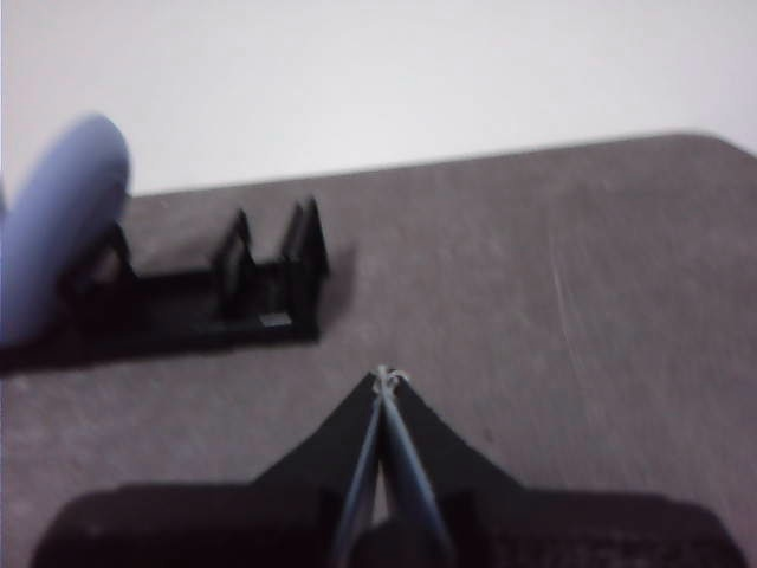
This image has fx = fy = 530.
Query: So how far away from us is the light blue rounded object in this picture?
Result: 0.382 m
